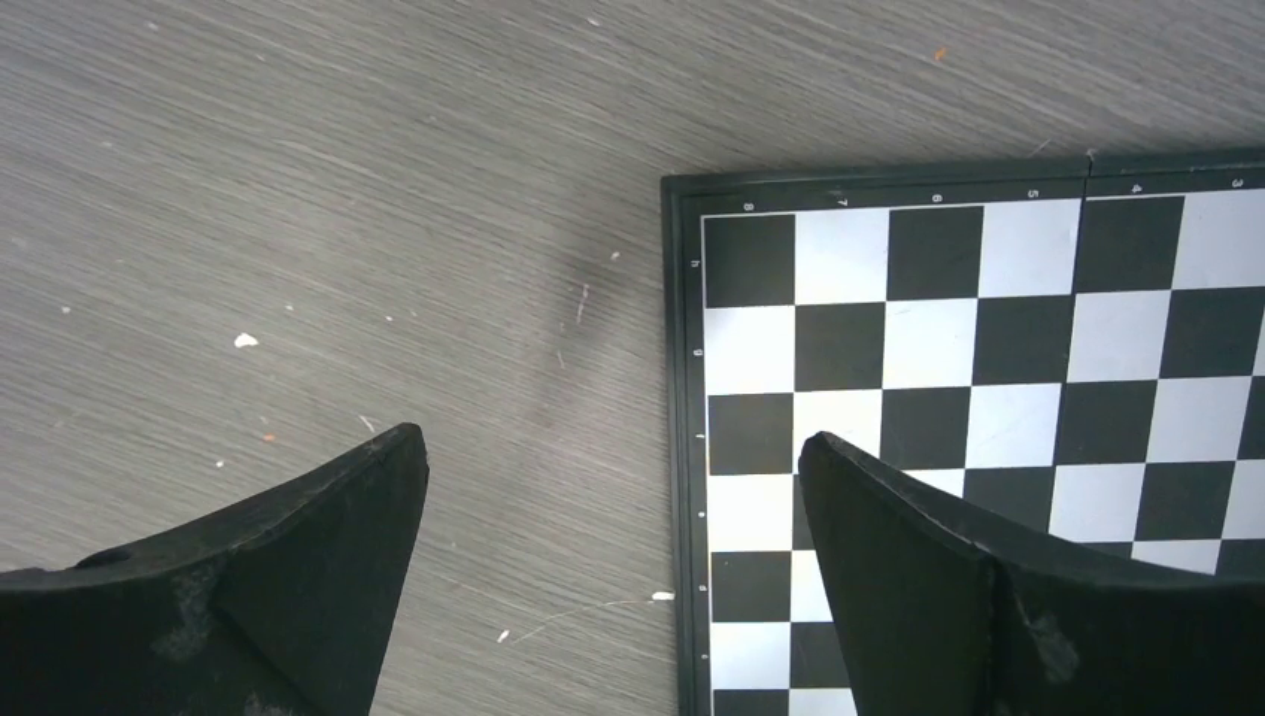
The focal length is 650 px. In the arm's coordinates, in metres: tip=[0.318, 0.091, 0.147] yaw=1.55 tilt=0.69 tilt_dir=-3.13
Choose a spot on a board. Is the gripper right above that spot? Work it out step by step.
Board: at (989, 316)
Spot straight below the gripper: (626, 349)
Error right in the picture ≈ 0.144 m
Error up in the picture ≈ 0.017 m
Picture right, in the arm's axes = (cos(yaw), sin(yaw)) = (cos(1.55), sin(1.55)) = (0.021, 1.000)
Picture up, in the arm's axes = (-sin(yaw), cos(yaw)) = (-1.000, 0.021)
Move = error right × picture right + error up × picture up = 0.144 × (0.021, 1.000) + 0.017 × (-1.000, 0.021) = (-0.014, 0.144) m
Goal = tip + move = (0.318, 0.091) + (-0.014, 0.144) = (0.304, 0.235) m
Length of the move = √((-0.014)² + 0.144²) = 0.145 m
Lined up (within 0.02 m)? 0.145 ≥ 0.02, so no
